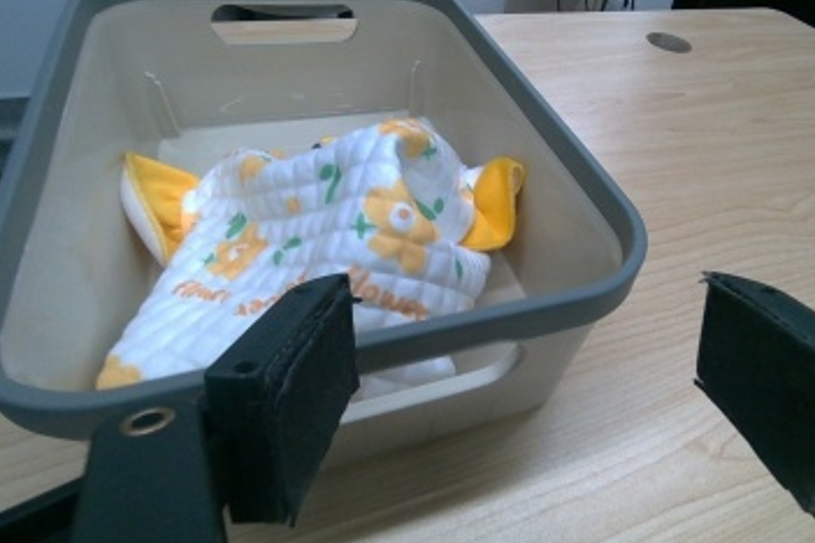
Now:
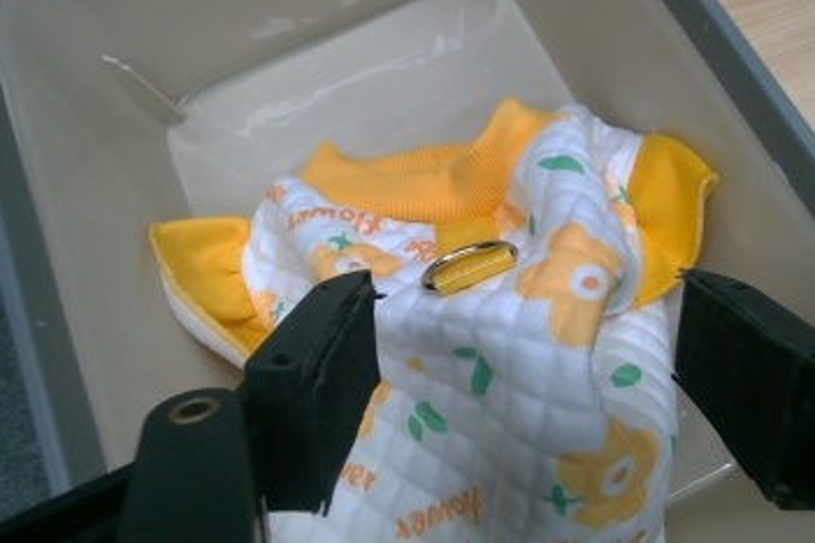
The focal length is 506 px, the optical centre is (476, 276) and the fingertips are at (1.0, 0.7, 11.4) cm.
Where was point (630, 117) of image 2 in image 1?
[482, 160]
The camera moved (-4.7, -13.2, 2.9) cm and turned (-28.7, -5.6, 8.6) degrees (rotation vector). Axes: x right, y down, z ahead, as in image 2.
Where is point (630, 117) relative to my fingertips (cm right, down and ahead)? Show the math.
Same point in image 1: (482, 160)
Lens distortion: small
Corrected for the turn = (482, 160) rotated by (28.7, 5.6, -8.6) degrees = (496, -178)
Shift in y = -178 - 117 = -295 px
Pixels from centre = -178 - 276 = -454 px
Depth = (focal length * move down - pixels from centre * move ahead) / shift = (506 * (-13.2) - (-454) * 2.9) / (-295) = (-6679.2 - (-1316.6)) / (-295) = -5362.6 / (-295) = 18.2 cm
Right of the camera = (x - centre x) * depth / focal length = (630 - 476) * 18.2 / 506 = 5.5 cm
Down from the camera = (y - centre y) * depth / focal length = (117 - 276) * 18.2 / 506 = -5.7 cm
Offset = (right, down, depth) - fingertips = (5.5, -5.7, 18.2) - (1.0, 0.7, 11.4) = (4.5, -6.4, 6.8) cm
If I closed now, would that point be between the fingertips? no
